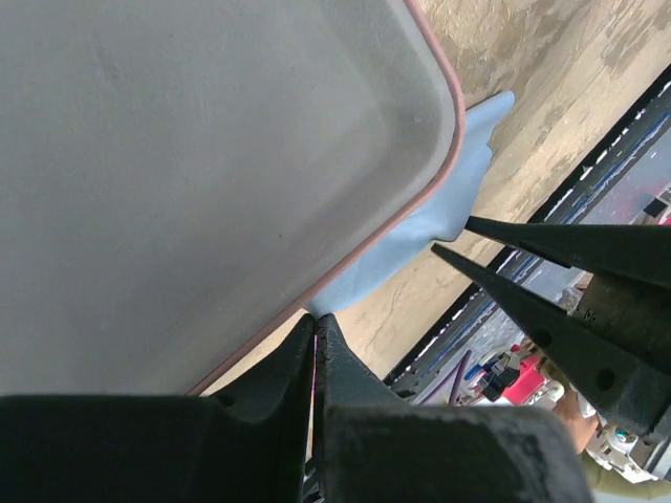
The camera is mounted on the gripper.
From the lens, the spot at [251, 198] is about 4.5 inches away.
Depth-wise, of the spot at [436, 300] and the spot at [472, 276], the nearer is the spot at [472, 276].
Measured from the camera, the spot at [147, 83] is 3.3 inches away.
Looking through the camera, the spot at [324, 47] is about 3.9 inches away.
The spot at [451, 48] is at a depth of 5.3 inches.
